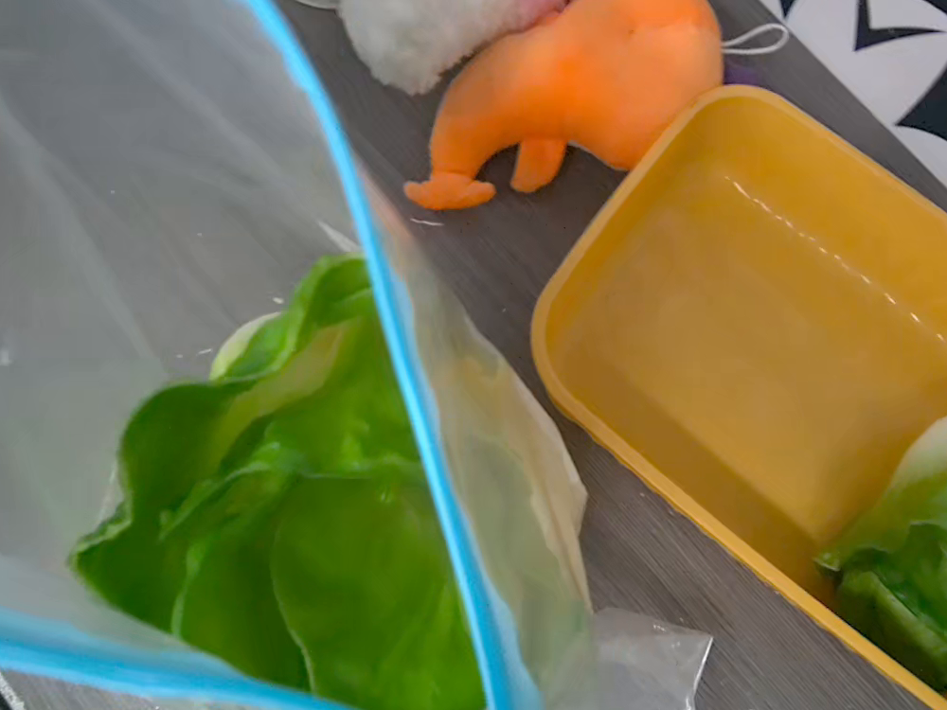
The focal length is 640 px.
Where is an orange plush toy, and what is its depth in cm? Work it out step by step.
Pixel: (588, 81)
Edges: (411, 199), (711, 11)
Apparent span = sqrt((711 - 411)**2 + (199 - 11)**2) = 354 px
Real span ~ 21.8 cm
Distance = focal length * real span / apparent span = 640 * 21.8 / 354 = 39.4 cm
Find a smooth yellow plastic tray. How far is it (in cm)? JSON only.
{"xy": [772, 313], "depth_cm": 44.6}
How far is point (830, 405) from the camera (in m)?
0.43
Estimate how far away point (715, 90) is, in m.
0.40
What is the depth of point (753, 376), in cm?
43.5
